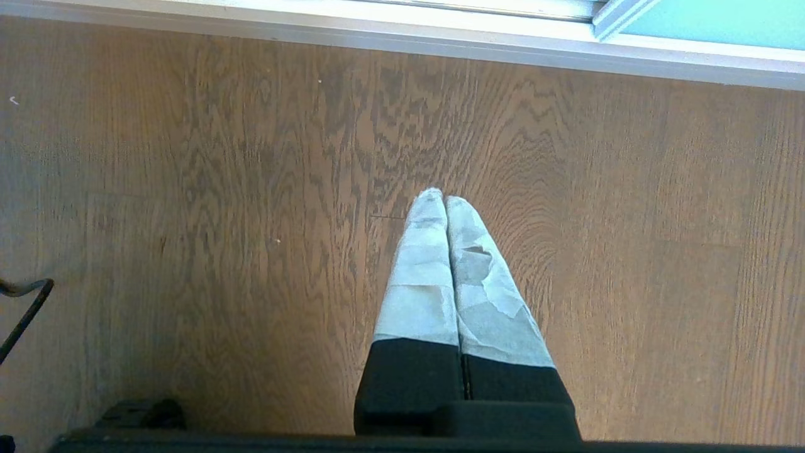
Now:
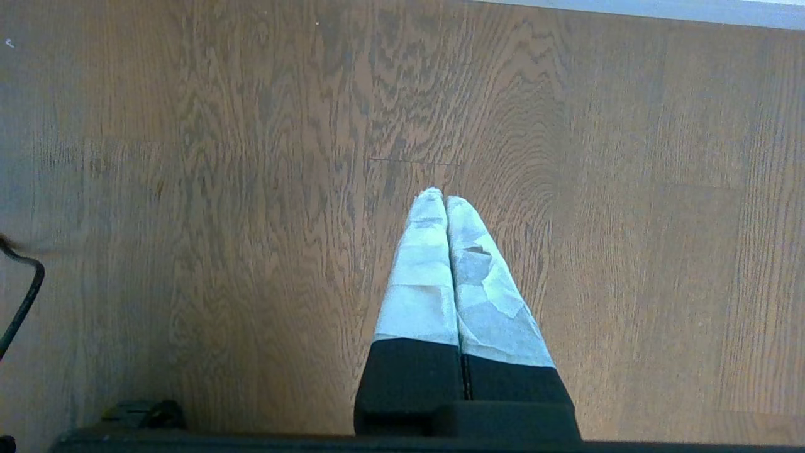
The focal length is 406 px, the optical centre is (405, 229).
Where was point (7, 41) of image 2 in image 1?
[12, 98]
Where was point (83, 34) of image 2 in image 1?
[87, 91]
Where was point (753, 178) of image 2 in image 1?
[753, 235]
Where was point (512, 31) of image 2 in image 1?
[514, 91]
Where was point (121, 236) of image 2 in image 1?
[124, 290]
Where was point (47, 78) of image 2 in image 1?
[51, 135]
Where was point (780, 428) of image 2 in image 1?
out of view
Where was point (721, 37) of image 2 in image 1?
[722, 97]
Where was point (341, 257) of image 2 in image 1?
[343, 313]
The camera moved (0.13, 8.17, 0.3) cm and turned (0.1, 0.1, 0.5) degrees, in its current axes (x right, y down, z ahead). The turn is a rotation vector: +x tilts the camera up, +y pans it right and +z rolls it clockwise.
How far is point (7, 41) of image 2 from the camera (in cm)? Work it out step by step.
Match in image 1: (12, 98)
Lens distortion: small
Without the rotation = (12, 98) rotated by (-0.1, -0.1, -0.5) degrees = (10, 102)
Parallax in y = 102 - 41 = 61 px
Pixels from centre = 102 - 229 = -127 px
Depth = (focal length * move down - pixels from centre * move ahead) / parallax = (406 * 8.17 - (-127) * 0.3) / 61 = (3317.02 - (-38.1)) / 61 = 3355.12 / 61 = 55.0 cm
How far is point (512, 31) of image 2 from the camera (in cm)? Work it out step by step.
Match in image 1: (514, 91)
Lens distortion: small
Without the rotation = (514, 91) rotated by (-0.1, -0.1, -0.5) degrees = (512, 91)
Parallax in y = 91 - 31 = 60 px
Pixels from centre = 91 - 229 = -138 px
Depth = (focal length * move down - pixels from centre * move ahead) / parallax = (406 * 8.17 - (-138) * 0.3) / 60 = (3317.02 - (-41.4)) / 60 = 3358.42 / 60 = 56.0 cm
